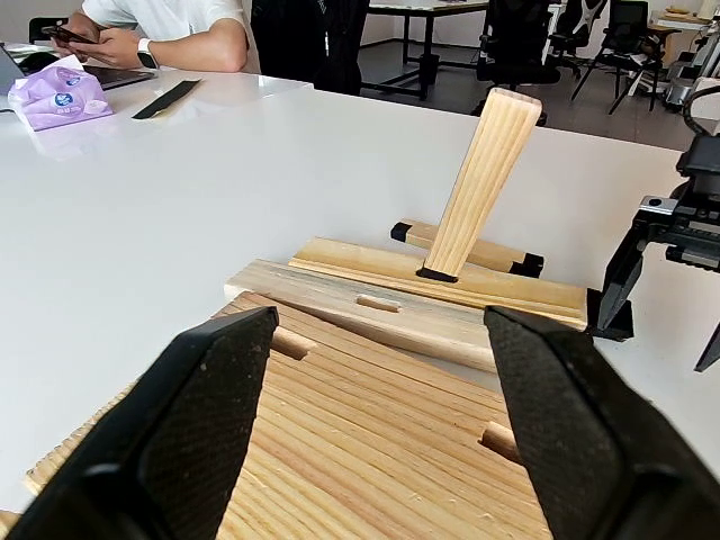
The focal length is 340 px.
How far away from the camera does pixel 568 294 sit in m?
0.232

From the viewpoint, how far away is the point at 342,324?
0.214 meters

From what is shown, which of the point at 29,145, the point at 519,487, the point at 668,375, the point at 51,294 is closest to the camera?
the point at 519,487

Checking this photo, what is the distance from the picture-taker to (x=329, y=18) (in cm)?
113.2

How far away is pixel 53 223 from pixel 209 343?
0.385 meters

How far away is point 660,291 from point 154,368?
33.7 cm

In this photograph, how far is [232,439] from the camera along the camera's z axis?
7.2 centimetres

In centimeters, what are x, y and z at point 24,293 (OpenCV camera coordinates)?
(-26.2, 0.1, 25.5)

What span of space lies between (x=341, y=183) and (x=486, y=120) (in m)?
0.237

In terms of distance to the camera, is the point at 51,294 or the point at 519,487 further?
the point at 51,294

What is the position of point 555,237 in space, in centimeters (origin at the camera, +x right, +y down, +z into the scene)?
(17.2, -5.1, 32.1)

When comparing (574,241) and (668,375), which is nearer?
(668,375)

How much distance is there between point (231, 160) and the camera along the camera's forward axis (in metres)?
0.443

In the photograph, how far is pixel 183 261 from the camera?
11.35 inches

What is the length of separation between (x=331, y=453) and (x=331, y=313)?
3.38 inches

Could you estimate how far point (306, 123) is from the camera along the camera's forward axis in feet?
1.822

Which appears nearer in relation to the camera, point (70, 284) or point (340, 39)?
point (70, 284)

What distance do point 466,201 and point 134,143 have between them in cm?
50.0

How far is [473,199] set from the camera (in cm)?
21.0

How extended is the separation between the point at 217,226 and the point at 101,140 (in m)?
0.323

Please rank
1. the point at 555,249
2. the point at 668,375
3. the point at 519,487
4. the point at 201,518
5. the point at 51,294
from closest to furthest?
the point at 201,518 < the point at 519,487 < the point at 668,375 < the point at 51,294 < the point at 555,249

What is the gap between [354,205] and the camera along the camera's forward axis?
14.30 inches

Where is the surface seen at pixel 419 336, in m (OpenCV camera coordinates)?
(0.028, 0.027, 0.206)
